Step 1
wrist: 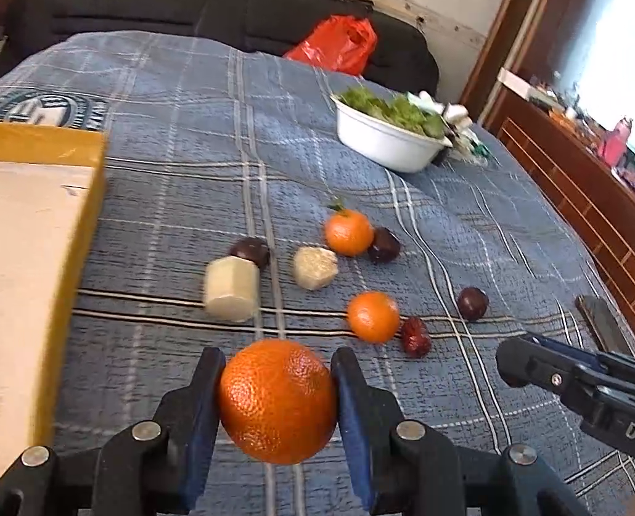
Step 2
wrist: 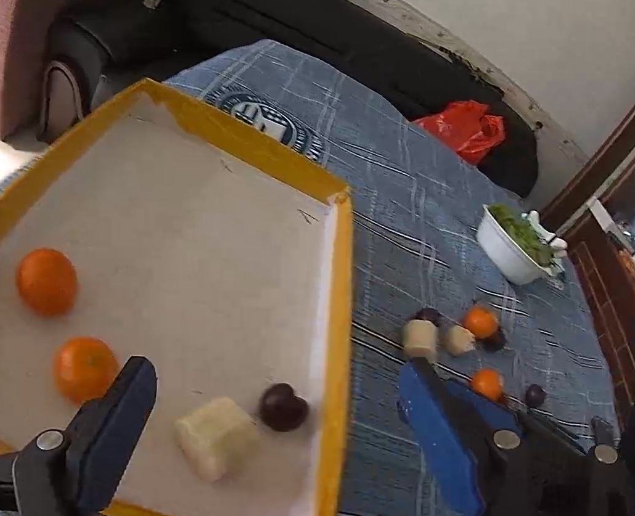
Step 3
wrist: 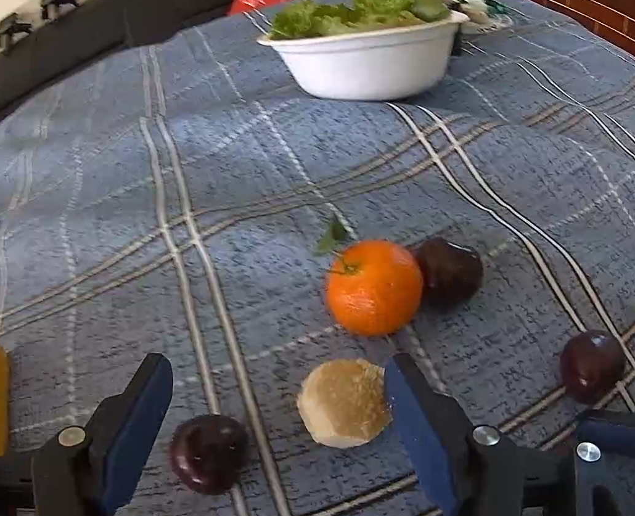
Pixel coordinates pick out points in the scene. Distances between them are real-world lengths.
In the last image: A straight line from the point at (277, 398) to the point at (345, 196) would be 110 mm long.
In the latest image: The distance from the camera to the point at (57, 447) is 59 mm.
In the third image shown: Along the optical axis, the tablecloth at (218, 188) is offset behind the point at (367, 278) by 87 mm.
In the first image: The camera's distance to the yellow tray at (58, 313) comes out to 148 mm.
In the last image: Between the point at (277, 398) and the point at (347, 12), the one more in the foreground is the point at (277, 398).
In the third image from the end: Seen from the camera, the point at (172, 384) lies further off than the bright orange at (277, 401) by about 89 mm.
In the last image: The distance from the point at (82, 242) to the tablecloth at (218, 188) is 93 mm.
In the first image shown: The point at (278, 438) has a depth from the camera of 92 mm.
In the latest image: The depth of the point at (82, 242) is 204 mm.
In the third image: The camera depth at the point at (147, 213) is 204 mm.
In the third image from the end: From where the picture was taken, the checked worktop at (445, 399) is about 234 mm away.
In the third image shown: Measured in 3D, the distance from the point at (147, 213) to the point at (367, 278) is 139 mm.
